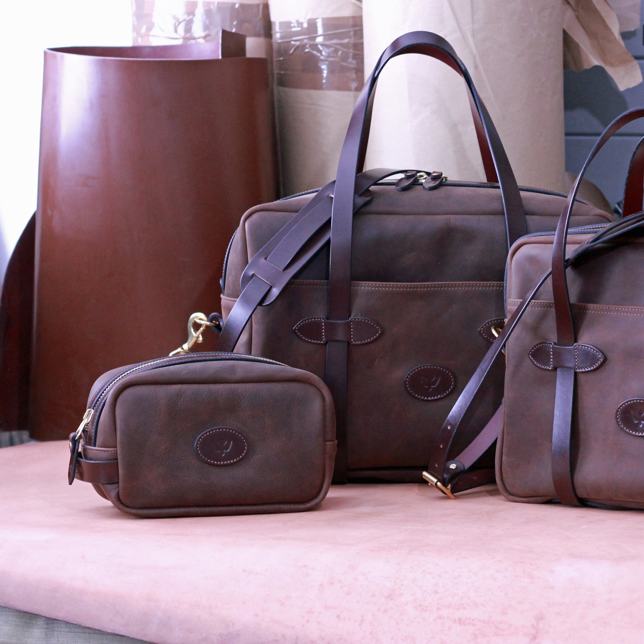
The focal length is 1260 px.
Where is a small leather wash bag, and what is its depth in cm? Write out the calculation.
Pixel: (207, 436)
Edge pixels: (69, 438), (332, 436)
Size in the image = √((332 − 69)² + (438 − 436)²) = 263 px
Real size ≈ 25.5 cm
Depth = focal length × real size / size in the image = 1260 × 25.5 / 263 = 122.2 cm
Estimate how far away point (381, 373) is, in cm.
137.7
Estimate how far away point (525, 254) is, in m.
1.295
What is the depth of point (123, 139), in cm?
152.5
